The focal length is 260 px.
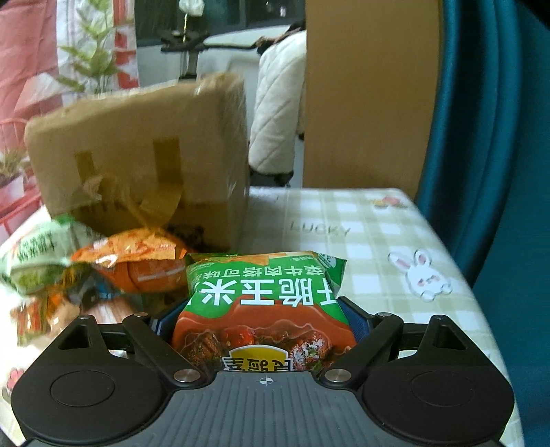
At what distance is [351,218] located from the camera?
404 mm

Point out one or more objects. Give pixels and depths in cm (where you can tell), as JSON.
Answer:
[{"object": "box", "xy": [138, 165], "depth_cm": 23.6}, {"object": "orange snack bag", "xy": [138, 261], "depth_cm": 19.4}, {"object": "pale green bag", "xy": [38, 261]}, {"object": "checked tablecloth", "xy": [378, 234], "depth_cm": 36.5}]

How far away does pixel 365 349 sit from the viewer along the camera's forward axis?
68 mm

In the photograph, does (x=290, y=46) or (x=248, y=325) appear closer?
(x=248, y=325)

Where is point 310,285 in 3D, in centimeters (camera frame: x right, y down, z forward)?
(2.0, 2.0, 11.5)

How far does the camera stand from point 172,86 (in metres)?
0.19

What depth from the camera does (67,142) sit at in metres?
0.21

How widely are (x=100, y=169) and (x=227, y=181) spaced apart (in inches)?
5.89

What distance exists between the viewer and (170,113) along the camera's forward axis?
20.5 cm

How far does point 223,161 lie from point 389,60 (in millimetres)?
446

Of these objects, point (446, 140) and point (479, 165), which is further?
point (446, 140)

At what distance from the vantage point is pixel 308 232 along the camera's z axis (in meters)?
0.38

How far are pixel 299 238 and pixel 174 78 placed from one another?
1627 millimetres

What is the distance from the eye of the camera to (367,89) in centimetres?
46.1

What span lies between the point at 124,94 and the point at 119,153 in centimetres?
6.5

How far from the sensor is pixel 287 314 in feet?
0.33

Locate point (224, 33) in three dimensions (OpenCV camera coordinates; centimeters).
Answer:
(-26.6, -131.2, 120.7)

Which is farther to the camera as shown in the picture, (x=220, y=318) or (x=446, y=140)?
(x=446, y=140)
